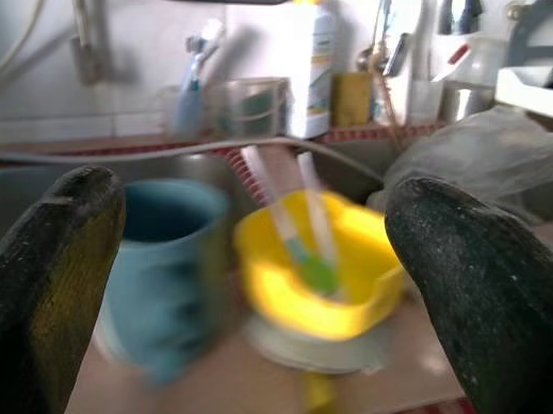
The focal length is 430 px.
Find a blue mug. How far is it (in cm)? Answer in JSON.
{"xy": [164, 296], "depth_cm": 20.8}
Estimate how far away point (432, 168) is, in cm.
63.9
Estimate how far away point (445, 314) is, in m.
0.079
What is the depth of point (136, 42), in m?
0.657
